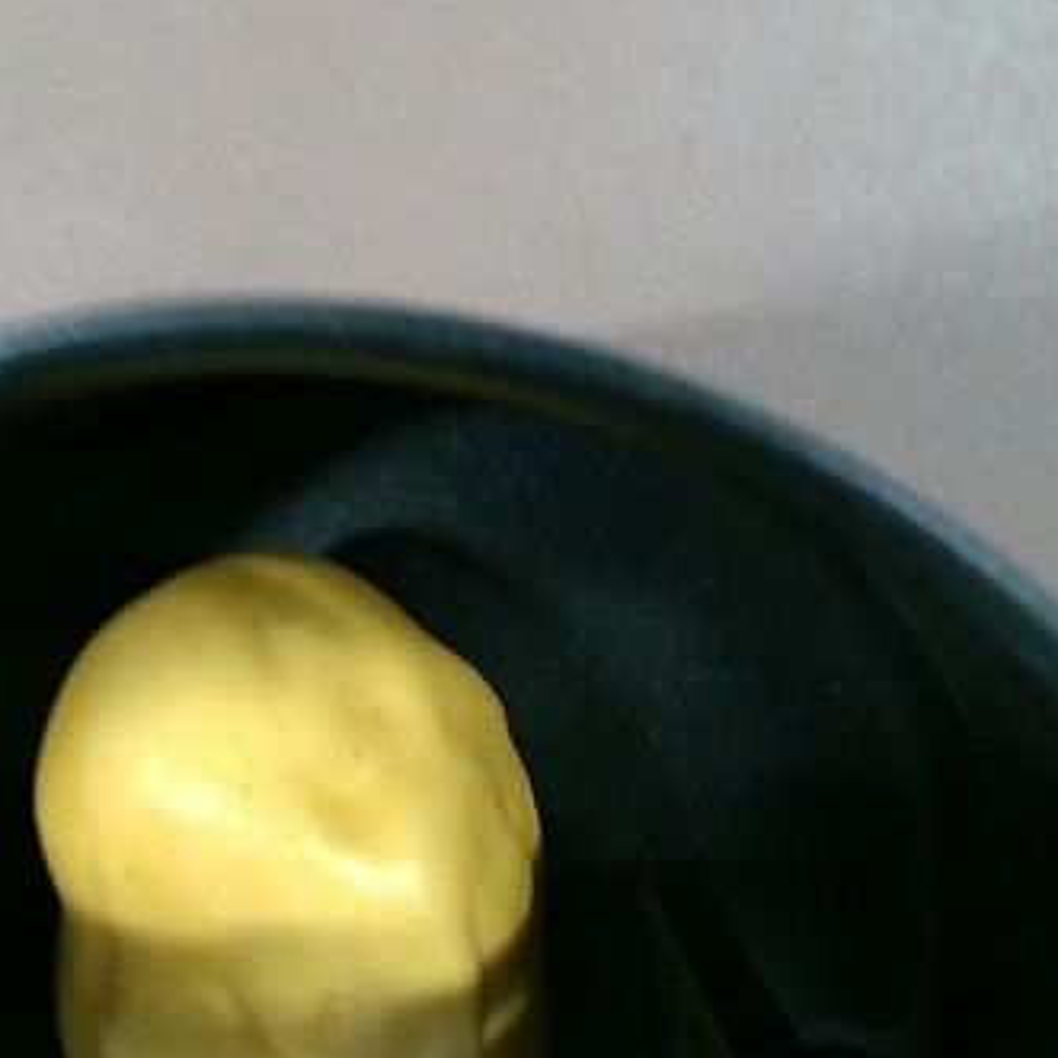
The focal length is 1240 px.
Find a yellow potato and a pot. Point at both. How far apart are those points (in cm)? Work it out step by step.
Yellow potato: pixel (286, 871), depth: about 13.0 cm
Pot: pixel (292, 337), depth: about 8.4 cm
Offset in the image plane: about 5.2 cm
Depth offset = 13.0 - 8.4 = 4.6 cm
Distance = sqrt(offset in the image plane^2 + depth offset^2) = sqrt(5.2^2 + 4.6^2) = 6.9 cm
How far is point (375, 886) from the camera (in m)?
0.130
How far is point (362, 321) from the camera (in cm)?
8.3
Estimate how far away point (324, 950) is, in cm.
12.9
